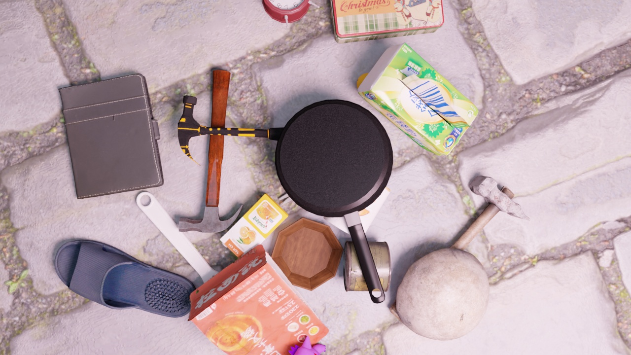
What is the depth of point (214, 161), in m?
0.82
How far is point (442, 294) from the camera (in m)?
0.76
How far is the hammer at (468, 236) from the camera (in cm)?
84.5
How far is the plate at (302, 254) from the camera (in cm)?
84.1
